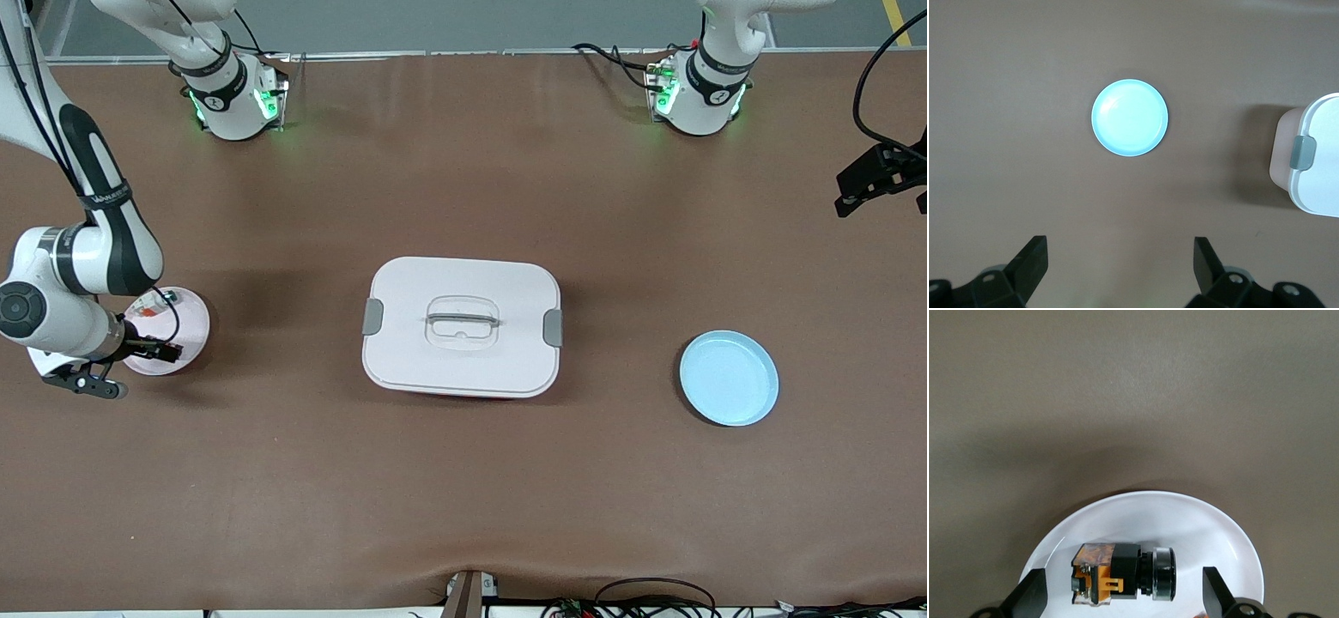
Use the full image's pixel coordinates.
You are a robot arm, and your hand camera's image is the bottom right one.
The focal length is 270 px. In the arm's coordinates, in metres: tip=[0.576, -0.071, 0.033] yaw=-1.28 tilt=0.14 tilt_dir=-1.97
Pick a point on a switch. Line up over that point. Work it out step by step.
Switch: pixel (1120, 574)
Spot straight below the gripper: (1123, 567)
Offset right in the image ~ -0.002 m
Offset up in the image ~ -0.004 m
Image right, in the arm's axes = (cos(yaw), sin(yaw)) = (cos(-1.28), sin(-1.28)) = (0.287, -0.958)
Image up, in the arm's axes = (-sin(yaw), cos(yaw)) = (0.958, 0.287)
Move = offset right * image right + offset up * image up = -0.002 * (0.287, -0.958) + (-0.004) * (0.958, 0.287) = (-0.004, 0.001) m
Target = tip + move = (0.576, -0.071) + (-0.004, 0.001) = (0.572, -0.070) m
Distance to move = sqrt((-0.004)**2 + 0.001**2) = 0.004 m
Lined up to begin with (within 0.02 m)? 0.004 < 0.02, so yes
